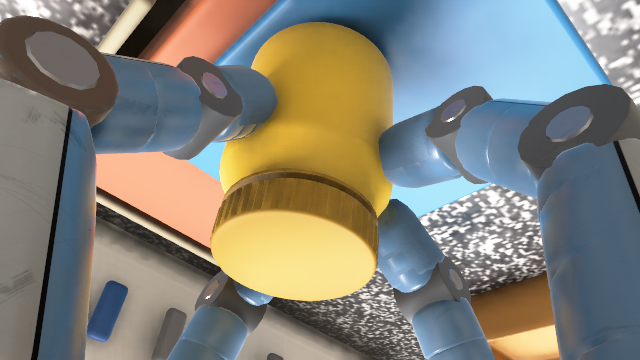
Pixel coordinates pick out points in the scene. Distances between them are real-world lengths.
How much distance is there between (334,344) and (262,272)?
48.7 cm

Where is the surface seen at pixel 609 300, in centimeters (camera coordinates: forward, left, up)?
(6.1, -3.7, -1.5)

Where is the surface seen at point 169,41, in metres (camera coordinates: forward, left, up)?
(0.207, 0.066, 0.060)

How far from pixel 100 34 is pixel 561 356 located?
32.9cm

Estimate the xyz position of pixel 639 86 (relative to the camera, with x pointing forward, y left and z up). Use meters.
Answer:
(0.302, -0.203, 0.059)

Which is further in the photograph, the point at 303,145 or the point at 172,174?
the point at 172,174

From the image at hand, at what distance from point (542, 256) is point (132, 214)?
36.6 centimetres

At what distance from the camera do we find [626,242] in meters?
0.07

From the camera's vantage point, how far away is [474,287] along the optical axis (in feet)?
1.66

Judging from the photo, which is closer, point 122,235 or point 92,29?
point 92,29

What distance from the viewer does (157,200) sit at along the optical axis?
0.965 feet

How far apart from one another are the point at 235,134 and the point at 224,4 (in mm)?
80

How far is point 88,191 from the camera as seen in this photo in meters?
0.07

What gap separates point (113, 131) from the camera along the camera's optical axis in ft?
0.31

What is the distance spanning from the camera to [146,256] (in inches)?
18.36

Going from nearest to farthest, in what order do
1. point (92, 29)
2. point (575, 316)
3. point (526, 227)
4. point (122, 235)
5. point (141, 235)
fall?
point (575, 316) → point (92, 29) → point (526, 227) → point (122, 235) → point (141, 235)

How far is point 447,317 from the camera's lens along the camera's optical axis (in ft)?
0.51

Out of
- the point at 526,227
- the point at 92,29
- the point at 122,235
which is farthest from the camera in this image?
the point at 122,235

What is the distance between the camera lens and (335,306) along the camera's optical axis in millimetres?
573

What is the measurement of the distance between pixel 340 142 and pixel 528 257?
0.38 m

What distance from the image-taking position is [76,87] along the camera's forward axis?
3.26 inches

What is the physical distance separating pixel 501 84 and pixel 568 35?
0.03 meters

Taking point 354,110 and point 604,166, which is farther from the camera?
point 354,110
